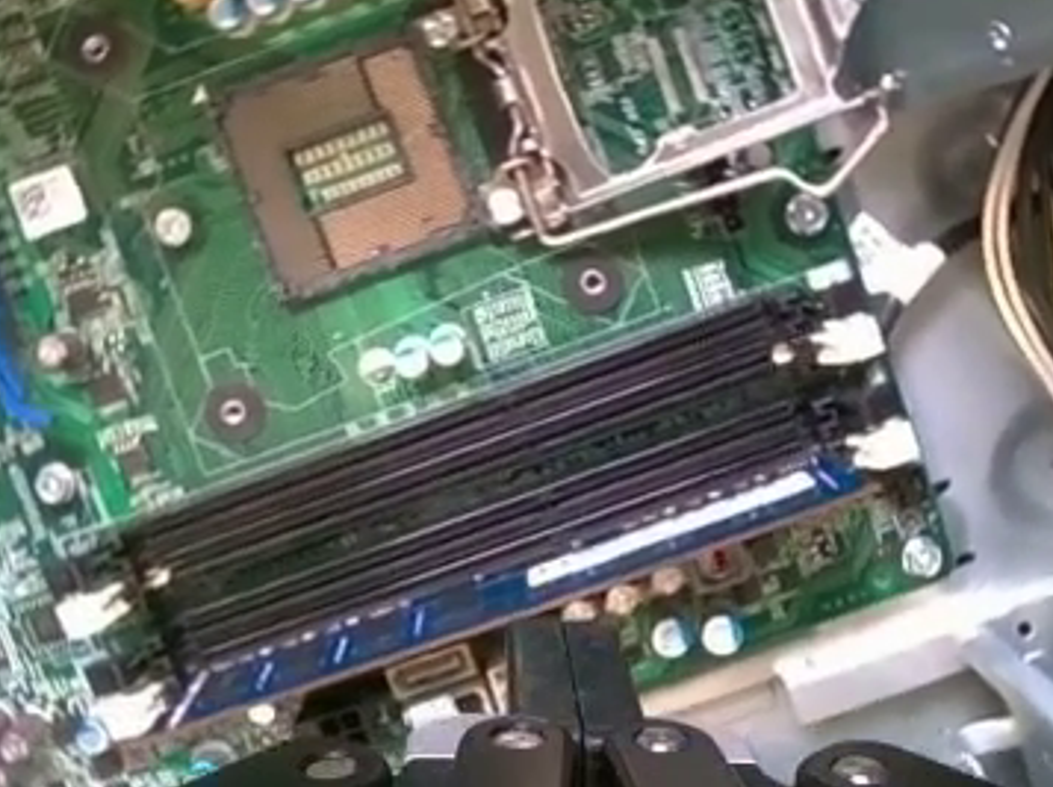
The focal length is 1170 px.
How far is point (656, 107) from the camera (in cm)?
22.4
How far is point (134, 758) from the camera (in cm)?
23.7
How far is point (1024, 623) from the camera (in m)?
0.239
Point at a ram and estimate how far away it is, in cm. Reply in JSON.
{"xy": [553, 558], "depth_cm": 21.7}
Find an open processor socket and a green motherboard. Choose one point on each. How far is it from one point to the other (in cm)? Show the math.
Open processor socket: pixel (337, 166), depth: about 22.5 cm
Green motherboard: pixel (125, 210), depth: about 22.8 cm
Gap in the image plane: about 4.3 cm
Depth gap = 22.8 - 22.5 = 0.3 cm
Total distance = sqrt(gap in the image plane^2 + depth gap^2) = sqrt(4.3^2 + 0.3^2) = 4.3 cm
